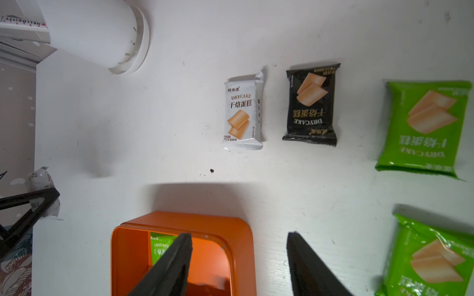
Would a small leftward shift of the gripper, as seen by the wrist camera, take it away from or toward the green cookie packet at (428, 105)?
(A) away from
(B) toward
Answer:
(A)
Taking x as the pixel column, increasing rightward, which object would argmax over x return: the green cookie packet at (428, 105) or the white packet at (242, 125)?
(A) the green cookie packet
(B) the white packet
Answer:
(A)
